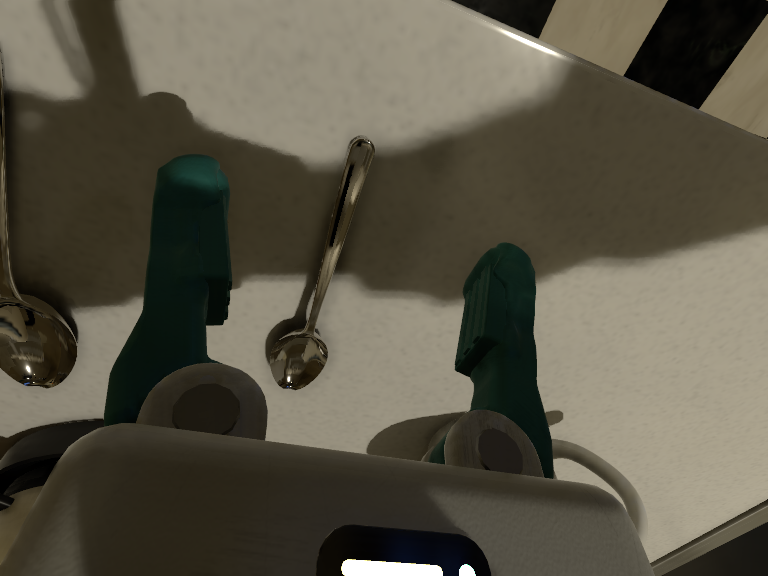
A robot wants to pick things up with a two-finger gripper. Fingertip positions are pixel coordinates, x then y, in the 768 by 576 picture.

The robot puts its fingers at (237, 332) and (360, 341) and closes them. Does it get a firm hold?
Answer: Yes

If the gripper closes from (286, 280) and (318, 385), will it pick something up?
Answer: Yes

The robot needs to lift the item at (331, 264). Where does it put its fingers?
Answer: [[281, 297], [345, 305]]

